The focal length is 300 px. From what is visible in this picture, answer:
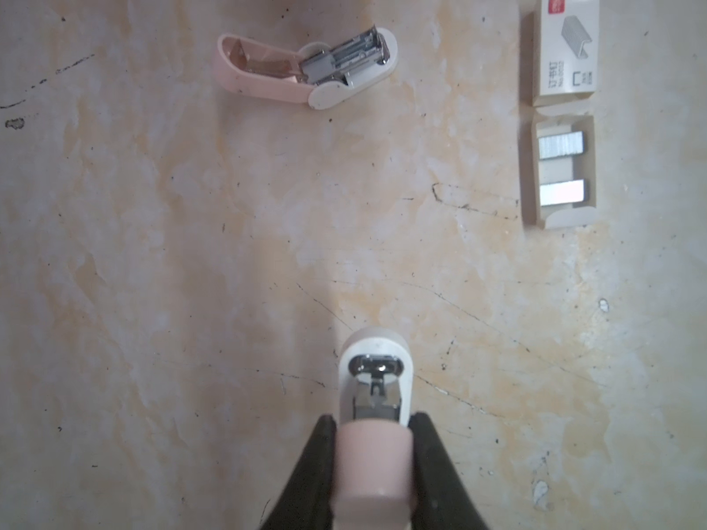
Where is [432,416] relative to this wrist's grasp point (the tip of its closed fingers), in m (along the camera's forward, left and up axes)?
(0.119, -0.052, -0.052)

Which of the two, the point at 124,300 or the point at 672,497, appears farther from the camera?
the point at 124,300

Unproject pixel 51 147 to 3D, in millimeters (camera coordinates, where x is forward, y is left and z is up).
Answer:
(278, 261, 96)

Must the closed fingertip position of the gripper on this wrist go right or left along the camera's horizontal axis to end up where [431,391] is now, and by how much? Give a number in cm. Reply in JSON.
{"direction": "right", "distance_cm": 5.1}

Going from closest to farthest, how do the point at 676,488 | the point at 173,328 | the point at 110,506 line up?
the point at 676,488
the point at 173,328
the point at 110,506

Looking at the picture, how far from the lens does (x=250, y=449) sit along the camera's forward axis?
10.02 inches

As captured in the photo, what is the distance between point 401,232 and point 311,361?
11.4 cm

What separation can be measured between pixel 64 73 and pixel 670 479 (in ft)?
1.740

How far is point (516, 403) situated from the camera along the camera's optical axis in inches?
7.79

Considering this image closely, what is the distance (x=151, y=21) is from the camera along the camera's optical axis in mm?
242

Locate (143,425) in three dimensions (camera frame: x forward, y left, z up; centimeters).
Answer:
(28.0, 18.4, -13.3)

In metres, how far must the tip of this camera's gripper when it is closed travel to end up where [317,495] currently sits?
0.032

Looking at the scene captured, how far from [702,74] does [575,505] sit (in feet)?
0.858

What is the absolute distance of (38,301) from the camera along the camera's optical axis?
11.72 inches

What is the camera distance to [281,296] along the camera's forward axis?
0.235 m

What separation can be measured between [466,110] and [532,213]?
0.076 m

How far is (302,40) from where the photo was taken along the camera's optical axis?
0.702 ft

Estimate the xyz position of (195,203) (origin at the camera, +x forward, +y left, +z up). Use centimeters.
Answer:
(24.7, 12.4, 4.6)

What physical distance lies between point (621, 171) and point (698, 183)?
4.1 cm

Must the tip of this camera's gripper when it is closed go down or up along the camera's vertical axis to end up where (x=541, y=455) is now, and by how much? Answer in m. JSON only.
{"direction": "down", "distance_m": 0.071}

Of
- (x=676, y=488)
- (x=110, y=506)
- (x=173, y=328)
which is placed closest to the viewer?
(x=676, y=488)

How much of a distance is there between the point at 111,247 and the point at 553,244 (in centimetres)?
34.6

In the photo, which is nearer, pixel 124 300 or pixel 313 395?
pixel 313 395

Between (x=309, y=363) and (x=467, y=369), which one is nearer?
(x=467, y=369)

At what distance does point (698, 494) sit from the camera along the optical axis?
0.175 m

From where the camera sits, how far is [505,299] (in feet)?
0.637

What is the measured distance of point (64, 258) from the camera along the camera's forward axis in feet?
0.937
